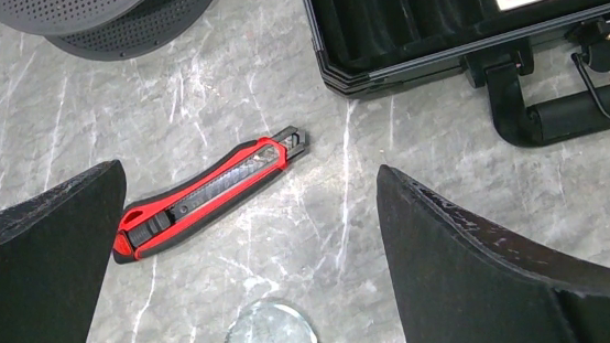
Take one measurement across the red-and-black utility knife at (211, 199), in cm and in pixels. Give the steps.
True size ≈ 3.2 cm
Endpoints: (198, 175), (220, 216)
Size in pixels = √((220 − 198)² + (216 − 175)²) = 47 px
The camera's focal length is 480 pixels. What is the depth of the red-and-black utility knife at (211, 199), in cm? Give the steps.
Distance from the camera = focal length × true size ÷ size in pixels = 480 × 3.2 ÷ 47 = 32.7 cm
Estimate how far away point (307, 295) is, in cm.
31.7
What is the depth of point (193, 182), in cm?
33.2
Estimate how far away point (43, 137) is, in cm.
38.3
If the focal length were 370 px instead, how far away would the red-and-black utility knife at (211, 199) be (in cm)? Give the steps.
Distance from the camera = focal length × true size ÷ size in pixels = 370 × 3.2 ÷ 47 = 25.2 cm
